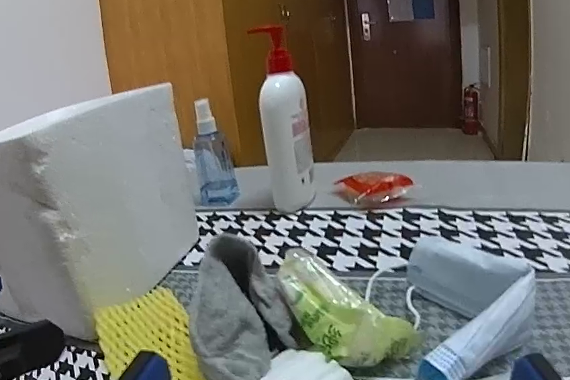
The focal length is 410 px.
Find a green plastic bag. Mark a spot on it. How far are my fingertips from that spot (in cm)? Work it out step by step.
Where the fingertips would meet: at (343, 350), depth ≈ 12.9 cm
Green plastic bag: at (344, 326), depth ≈ 22.2 cm
Forward = object depth - fingertip depth = 22.2 - 12.9 = 9.3 cm
Right of the fingertips ≈ 0.2 cm
Down from the fingertips ≈ 1.3 cm
Straight-line distance = √(forward² + right² + down²) = √(9.3² + 0.2² + 1.3²) = 9.4 cm
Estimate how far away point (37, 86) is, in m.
1.097
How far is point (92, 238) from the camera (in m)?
0.253
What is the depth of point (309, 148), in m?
0.447
